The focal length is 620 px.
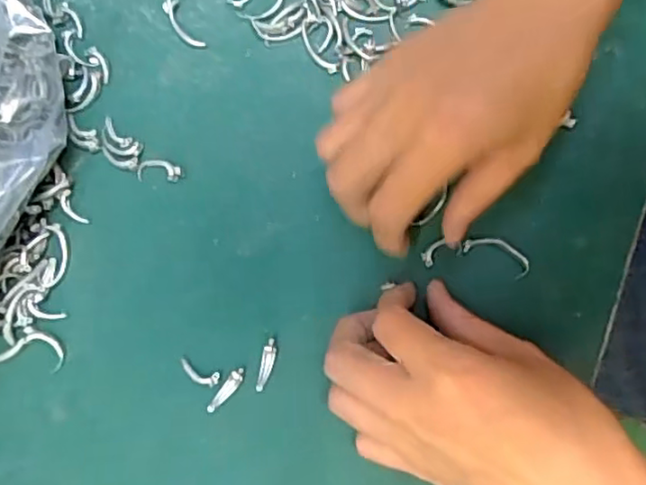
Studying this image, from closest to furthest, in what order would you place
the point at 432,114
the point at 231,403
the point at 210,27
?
the point at 432,114 < the point at 231,403 < the point at 210,27

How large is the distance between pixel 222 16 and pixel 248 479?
0.225 metres

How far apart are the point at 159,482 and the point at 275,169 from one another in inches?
5.84

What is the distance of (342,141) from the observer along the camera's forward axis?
251 mm

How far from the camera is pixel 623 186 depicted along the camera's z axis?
28.2 centimetres

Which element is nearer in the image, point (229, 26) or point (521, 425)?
point (521, 425)

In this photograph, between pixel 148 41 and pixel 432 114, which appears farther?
pixel 148 41

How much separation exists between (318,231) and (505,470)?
136 mm

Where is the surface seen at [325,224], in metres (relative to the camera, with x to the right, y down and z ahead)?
(0.003, -0.009, 0.304)

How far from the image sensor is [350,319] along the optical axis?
0.907ft

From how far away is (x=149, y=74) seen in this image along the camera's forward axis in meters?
0.327

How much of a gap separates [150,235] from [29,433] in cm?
10.0

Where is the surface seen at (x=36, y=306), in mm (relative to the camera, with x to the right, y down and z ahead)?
(-129, 27, 315)

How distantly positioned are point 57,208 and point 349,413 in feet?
0.569

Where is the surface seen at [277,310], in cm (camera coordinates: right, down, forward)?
(-1.9, 3.1, 30.2)

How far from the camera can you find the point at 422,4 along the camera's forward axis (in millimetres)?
309

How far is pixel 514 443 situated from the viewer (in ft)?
0.728

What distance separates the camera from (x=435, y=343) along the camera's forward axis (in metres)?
0.235

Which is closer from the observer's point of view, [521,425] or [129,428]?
[521,425]

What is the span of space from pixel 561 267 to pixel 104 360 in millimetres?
218

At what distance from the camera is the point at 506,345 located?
0.823 ft

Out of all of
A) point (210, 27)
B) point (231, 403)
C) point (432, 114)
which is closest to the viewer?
point (432, 114)

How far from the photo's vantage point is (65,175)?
32.2 centimetres
